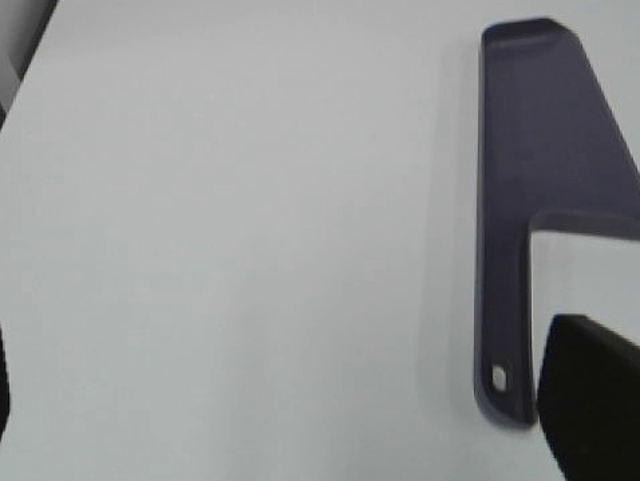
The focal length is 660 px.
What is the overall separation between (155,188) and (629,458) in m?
0.419

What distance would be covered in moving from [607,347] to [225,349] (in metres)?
0.321

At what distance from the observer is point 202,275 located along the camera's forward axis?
0.438m

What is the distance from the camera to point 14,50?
1.839 ft

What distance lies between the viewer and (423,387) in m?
0.396

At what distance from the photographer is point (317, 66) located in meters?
0.557

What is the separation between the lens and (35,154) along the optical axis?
50.1 centimetres

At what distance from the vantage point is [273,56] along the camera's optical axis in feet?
1.854

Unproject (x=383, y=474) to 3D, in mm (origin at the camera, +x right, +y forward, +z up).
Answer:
(33, 367, -124)

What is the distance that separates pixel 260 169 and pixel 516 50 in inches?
9.55

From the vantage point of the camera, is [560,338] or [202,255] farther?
[202,255]

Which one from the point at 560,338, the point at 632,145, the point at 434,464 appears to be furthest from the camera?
the point at 632,145

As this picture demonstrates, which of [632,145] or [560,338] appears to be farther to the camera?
[632,145]

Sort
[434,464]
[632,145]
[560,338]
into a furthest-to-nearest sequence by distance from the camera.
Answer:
1. [632,145]
2. [434,464]
3. [560,338]

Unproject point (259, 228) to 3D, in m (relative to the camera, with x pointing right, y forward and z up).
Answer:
(-0.043, 0.461, 0.008)

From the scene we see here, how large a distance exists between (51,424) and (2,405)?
0.948ft

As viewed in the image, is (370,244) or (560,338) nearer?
(560,338)

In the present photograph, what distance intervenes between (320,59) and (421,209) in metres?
0.177

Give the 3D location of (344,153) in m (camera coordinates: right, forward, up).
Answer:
(0.019, 0.500, 0.066)

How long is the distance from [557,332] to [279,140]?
406mm

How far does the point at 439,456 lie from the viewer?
1.225 feet

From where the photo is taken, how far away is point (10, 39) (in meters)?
0.552

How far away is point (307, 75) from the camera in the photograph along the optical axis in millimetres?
550
